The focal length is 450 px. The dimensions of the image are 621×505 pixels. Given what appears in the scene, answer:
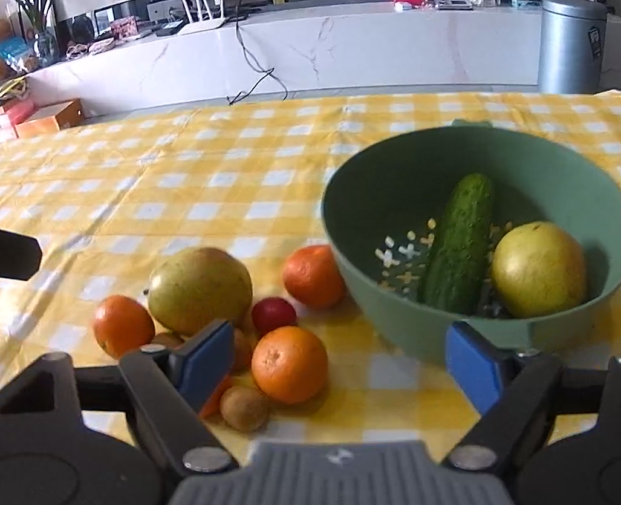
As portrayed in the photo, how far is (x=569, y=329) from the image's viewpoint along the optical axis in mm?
187

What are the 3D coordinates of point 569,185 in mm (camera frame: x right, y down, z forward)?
(184, -45, 283)

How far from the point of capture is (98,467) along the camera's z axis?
2.12 inches

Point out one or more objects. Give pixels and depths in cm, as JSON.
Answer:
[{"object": "yellow fruit", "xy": [539, 270], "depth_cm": 23.9}, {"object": "orange", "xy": [289, 364], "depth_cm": 23.8}, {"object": "cucumber", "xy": [461, 243], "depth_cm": 27.6}, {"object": "small brown fruit", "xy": [244, 409], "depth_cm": 23.3}, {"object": "red plum", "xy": [274, 314], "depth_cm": 28.7}]

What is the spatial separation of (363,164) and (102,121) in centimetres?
196.0

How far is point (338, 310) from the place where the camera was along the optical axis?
1.006 feet

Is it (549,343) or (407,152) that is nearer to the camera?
(549,343)

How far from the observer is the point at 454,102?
1.783ft

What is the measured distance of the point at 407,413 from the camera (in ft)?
0.78

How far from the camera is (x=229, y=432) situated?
9.58 inches

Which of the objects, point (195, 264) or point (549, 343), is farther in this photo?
point (195, 264)

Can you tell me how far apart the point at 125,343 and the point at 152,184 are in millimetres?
254

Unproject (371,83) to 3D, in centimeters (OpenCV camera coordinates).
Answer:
(23.5, -66.3, 168.6)

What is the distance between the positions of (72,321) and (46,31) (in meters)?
2.19

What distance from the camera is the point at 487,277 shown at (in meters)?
0.30

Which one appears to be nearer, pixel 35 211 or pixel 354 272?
pixel 354 272

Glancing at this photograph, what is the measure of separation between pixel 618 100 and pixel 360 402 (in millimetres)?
565

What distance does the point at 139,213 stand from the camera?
44.0cm
